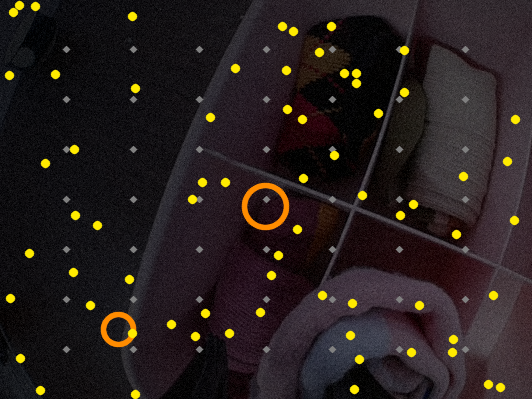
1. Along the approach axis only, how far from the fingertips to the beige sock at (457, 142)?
approx. 1.9 inches
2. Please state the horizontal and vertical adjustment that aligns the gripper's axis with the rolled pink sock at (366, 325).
0.9 inches to the right, then 1.2 inches up
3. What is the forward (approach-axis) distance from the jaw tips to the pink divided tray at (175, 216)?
approx. 1.0 inches
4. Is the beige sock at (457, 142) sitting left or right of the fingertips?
right
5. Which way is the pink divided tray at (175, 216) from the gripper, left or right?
left
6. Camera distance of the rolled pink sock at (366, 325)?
approx. 2.6 inches
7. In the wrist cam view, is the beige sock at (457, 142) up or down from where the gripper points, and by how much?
2.6 inches up
